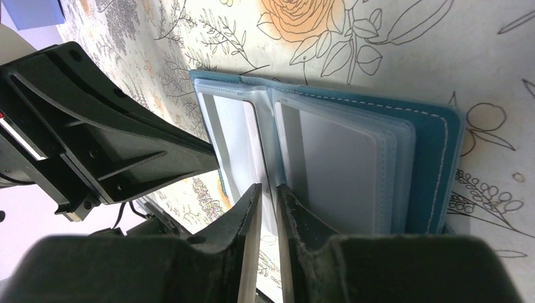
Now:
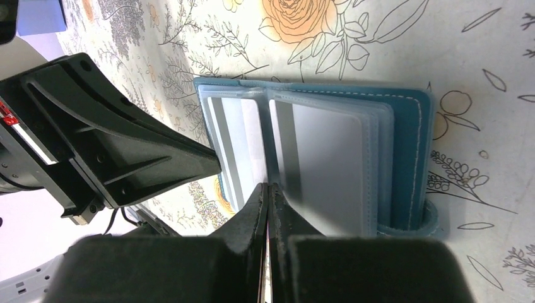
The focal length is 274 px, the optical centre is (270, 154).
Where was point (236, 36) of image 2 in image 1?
[233, 33]
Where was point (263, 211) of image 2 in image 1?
on the gripper
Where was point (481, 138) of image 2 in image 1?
[516, 159]
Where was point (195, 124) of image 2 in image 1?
[195, 123]
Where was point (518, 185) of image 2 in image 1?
out of view
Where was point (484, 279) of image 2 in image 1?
out of view
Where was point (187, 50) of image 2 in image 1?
[183, 46]
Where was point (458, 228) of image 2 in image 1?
hidden
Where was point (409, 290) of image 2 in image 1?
on the gripper
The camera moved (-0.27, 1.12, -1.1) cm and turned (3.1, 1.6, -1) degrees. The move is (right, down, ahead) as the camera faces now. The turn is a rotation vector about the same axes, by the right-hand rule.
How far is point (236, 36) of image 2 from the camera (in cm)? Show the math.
Same point in image 1: (233, 33)
Lens distortion: small
Corrected for the turn = (233, 33) rotated by (-3.1, -1.6, 1) degrees = (228, 49)
Shift in y = 49 - 36 = 13 px
Pixels from centre = 49 - 154 = -105 px
Depth = (focal length * move down - pixels from centre * move ahead) / shift = (274 * 1.12 - (-105) * (-1.1)) / 13 = (306.88 - 115.5) / 13 = 191.38 / 13 = 14.7 cm
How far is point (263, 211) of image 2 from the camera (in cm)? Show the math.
Same point in image 1: it moves with the camera, so can't triangulate
Depth ~ 10.0 cm
